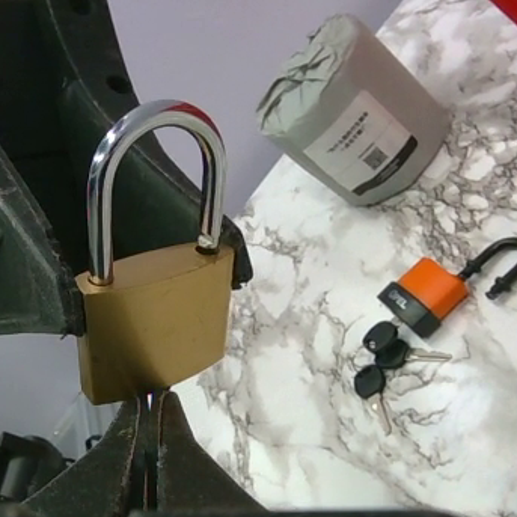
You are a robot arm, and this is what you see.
> Which side of the brass padlock at <156, 306> would I tap, right or left as seen in the image, to move it closer to the orange-and-black padlock at <427, 293>?
left
> If the orange-and-black padlock at <427, 293> and the brass padlock at <156, 306> swapped places, would the orange-and-black padlock at <427, 293> end up farther left in the picture?
yes
